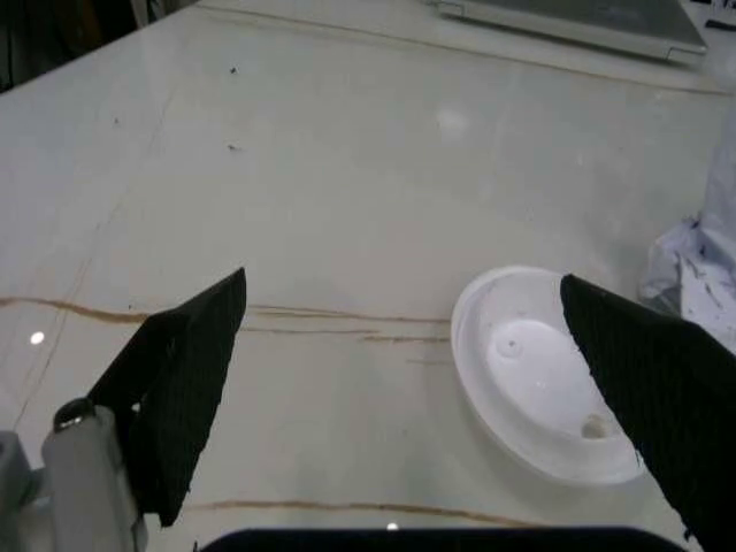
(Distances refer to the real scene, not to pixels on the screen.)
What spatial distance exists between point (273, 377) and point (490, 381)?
0.335 ft

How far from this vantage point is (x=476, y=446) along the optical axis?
0.532 feet

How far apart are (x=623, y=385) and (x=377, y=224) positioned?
0.554 feet

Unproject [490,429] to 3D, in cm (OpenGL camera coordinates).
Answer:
(5.2, -4.8, -15.7)

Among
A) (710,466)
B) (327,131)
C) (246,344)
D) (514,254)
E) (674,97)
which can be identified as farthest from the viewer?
(674,97)

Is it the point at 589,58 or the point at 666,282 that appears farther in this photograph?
the point at 589,58

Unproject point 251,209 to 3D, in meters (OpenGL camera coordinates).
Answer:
(-0.077, 0.034, -0.248)

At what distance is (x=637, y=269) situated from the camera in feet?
0.75

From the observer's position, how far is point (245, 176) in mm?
270

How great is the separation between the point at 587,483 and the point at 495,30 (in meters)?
0.43

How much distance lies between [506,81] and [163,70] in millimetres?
345

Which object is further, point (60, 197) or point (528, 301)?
point (60, 197)

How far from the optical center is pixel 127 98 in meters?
0.33

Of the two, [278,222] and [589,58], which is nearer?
[278,222]

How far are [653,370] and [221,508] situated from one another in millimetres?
146

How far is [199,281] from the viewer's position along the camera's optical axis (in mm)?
211

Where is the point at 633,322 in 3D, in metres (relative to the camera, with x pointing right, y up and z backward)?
(0.063, -0.008, -0.088)

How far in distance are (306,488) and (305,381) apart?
39 mm

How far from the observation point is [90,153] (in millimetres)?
278

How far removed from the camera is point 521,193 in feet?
0.88

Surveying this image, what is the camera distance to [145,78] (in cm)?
35.5

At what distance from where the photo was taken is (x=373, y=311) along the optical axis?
0.666 ft

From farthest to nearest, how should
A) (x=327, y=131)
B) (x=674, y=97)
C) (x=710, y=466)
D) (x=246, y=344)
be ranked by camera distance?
(x=674, y=97), (x=327, y=131), (x=246, y=344), (x=710, y=466)
